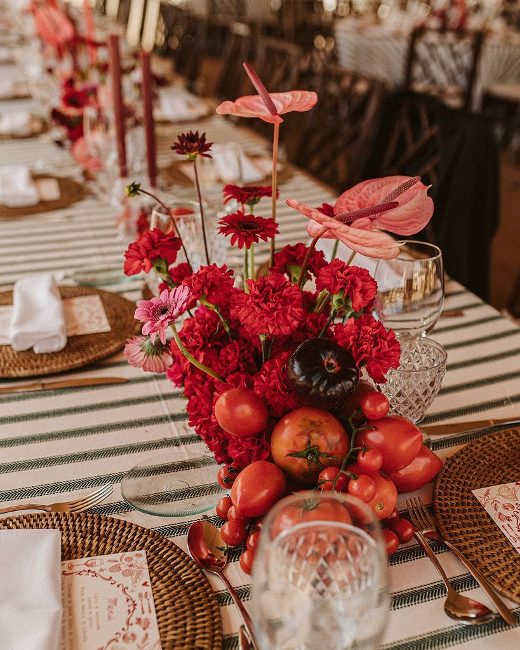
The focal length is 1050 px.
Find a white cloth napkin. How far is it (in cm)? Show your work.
Position in the image: (37, 316)
Edges: (33, 276), (40, 353)
Span in pixels = sqrt((40 - 33)^2 + (353 - 276)^2) = 77 px
Actual span: about 10.3 cm
Depth = focal length * actual span / span in pixels = 1050 * 10.3 / 77 = 140.5 cm
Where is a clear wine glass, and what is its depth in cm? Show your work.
Position in the image: (410, 290)
Edges: (402, 342), (419, 242)
Span in pixels = sqrt((419 - 402)^2 + (342 - 242)^2) = 101 px
Actual span: about 12.1 cm
Depth = focal length * actual span / span in pixels = 1050 * 12.1 / 101 = 125.8 cm
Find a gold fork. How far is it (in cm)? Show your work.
Position in the image: (435, 534)
Edges: (406, 500), (515, 623)
Span in pixels = sqrt((515 - 406)^2 + (623 - 500)^2) = 164 px
Actual span: about 16.4 cm
Depth = focal length * actual span / span in pixels = 1050 * 16.4 / 164 = 105.0 cm
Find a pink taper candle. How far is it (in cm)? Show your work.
Position in the image: (117, 100)
Edges: (113, 33), (124, 177)
Span in pixels = sqrt((124 - 113)^2 + (177 - 33)^2) = 144 px
Actual span: about 24.7 cm
Depth = focal length * actual span / span in pixels = 1050 * 24.7 / 144 = 180.1 cm
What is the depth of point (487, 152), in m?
2.248
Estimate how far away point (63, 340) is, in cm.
136.1
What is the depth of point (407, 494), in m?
1.105
